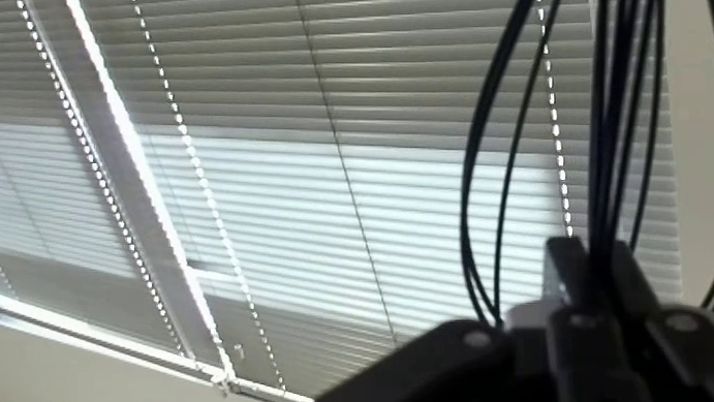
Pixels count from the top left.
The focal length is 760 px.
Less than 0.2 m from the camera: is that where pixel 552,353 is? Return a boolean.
True
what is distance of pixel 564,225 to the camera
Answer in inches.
41.0 in.
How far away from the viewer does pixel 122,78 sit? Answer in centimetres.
139.9 cm.
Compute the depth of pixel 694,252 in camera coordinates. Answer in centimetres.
90.9 cm.
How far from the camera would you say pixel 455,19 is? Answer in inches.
37.1 in.
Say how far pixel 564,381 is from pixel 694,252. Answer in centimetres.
90.2 cm.
